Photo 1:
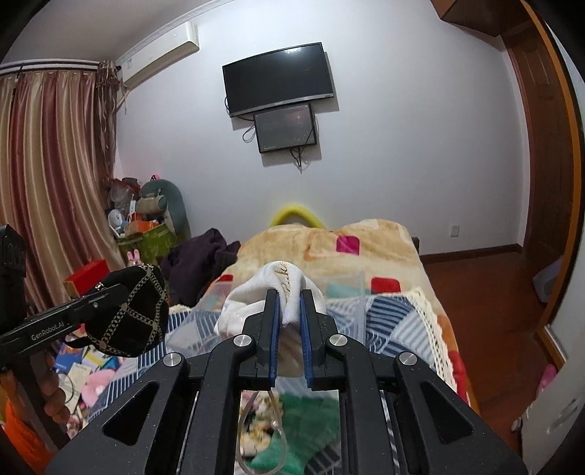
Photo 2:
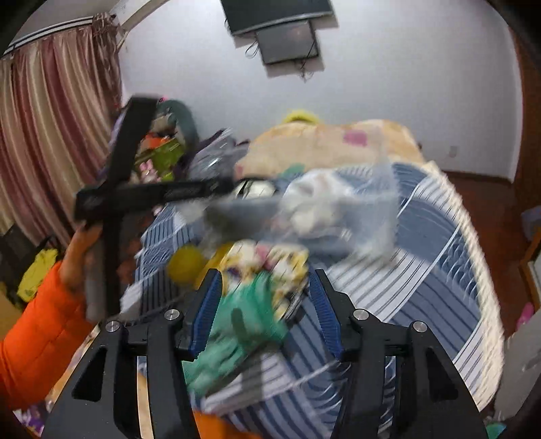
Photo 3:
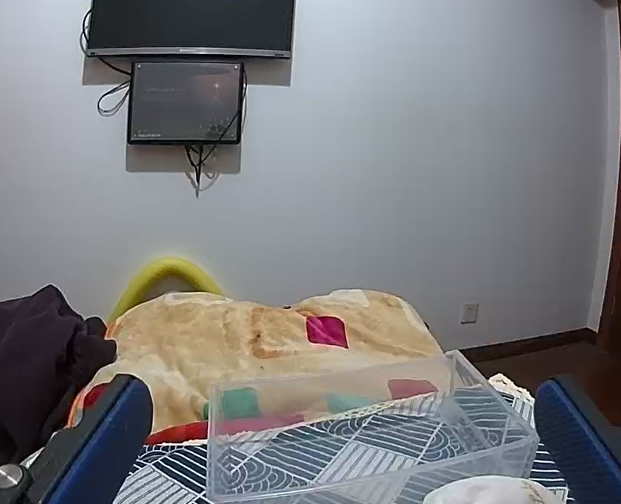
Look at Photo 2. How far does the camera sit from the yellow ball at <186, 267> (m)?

0.209

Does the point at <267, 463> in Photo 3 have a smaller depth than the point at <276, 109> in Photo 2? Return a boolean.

true

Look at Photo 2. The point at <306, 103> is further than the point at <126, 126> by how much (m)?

1.157

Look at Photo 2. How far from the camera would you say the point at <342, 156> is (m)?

0.280

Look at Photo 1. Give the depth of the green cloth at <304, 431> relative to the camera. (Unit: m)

0.173

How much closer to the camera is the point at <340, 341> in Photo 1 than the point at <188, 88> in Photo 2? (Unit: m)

1.330

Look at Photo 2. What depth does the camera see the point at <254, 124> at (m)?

1.504

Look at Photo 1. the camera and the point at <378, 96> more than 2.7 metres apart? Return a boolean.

false

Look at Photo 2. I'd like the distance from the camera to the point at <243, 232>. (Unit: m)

0.226

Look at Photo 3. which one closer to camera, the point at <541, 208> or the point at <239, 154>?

point at <239, 154>

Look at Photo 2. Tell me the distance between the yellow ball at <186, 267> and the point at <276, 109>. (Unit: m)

1.484

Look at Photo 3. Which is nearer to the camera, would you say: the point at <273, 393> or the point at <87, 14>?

point at <273, 393>

